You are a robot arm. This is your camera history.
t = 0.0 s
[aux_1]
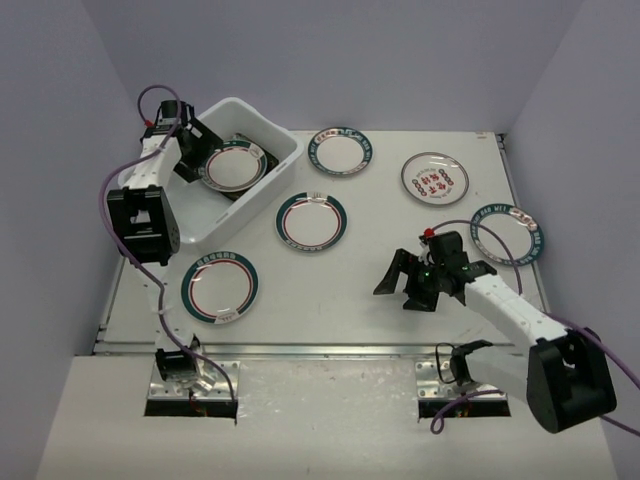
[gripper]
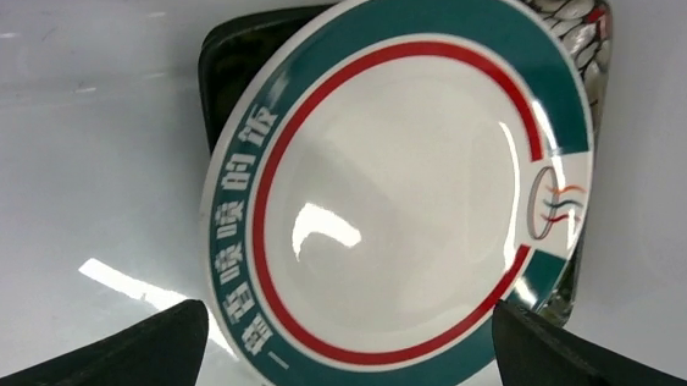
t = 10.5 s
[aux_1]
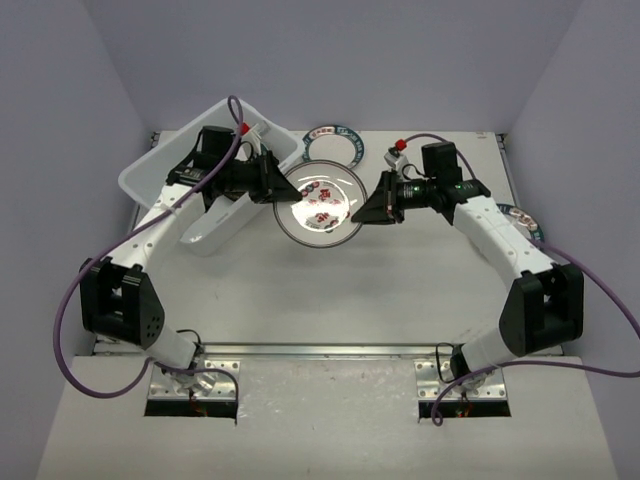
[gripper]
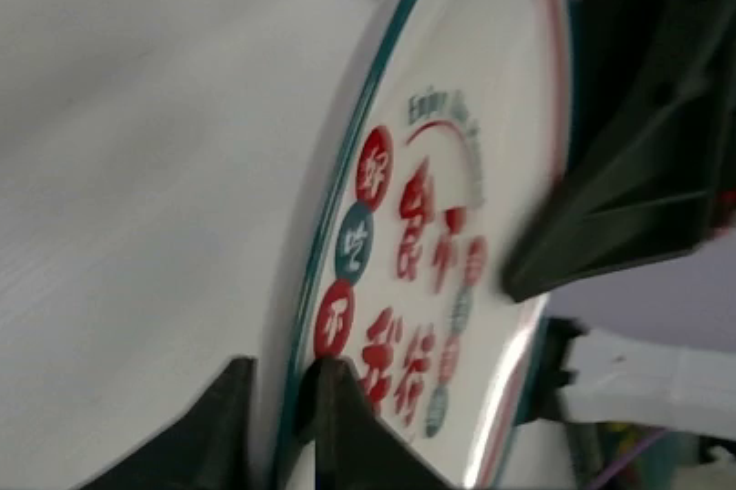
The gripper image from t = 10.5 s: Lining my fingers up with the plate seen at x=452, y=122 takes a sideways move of 43 millimeters right.
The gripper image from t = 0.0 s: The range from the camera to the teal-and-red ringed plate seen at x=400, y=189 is 226 millimeters.
